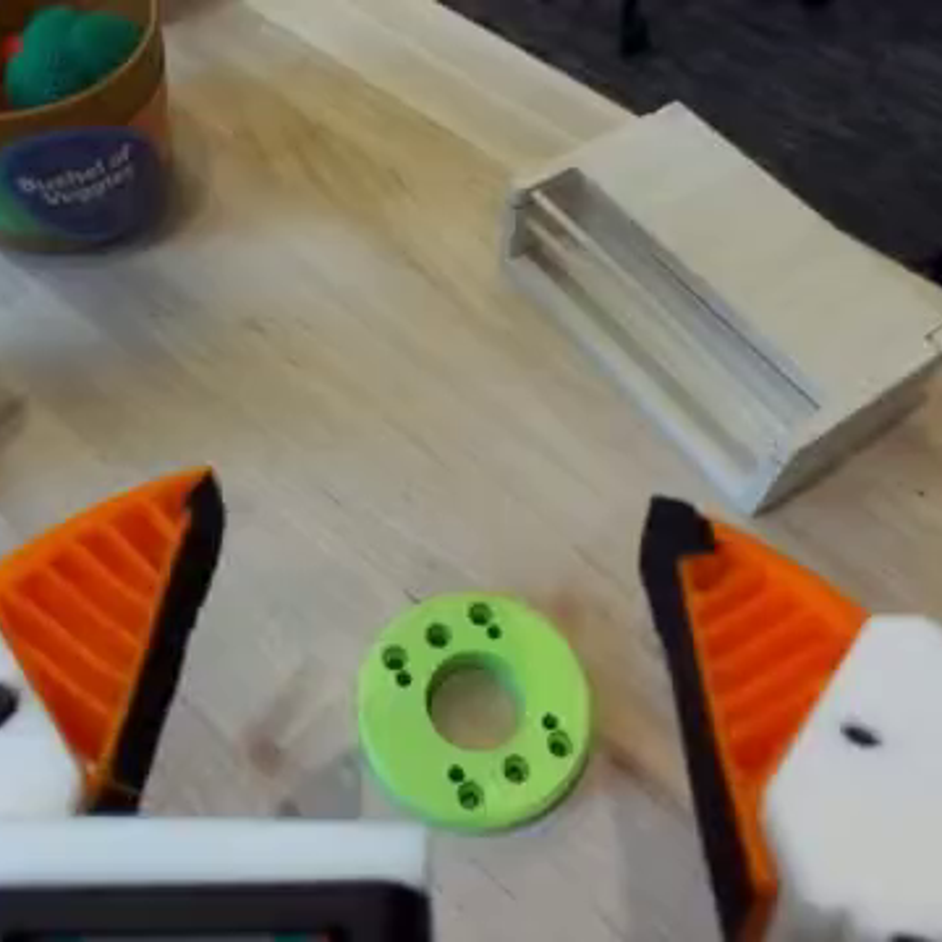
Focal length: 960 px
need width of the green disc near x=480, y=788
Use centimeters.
8.6
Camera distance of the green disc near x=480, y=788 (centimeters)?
34.3
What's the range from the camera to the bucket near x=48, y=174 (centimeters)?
43.1
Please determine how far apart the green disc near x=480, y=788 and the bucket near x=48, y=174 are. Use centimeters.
32.2
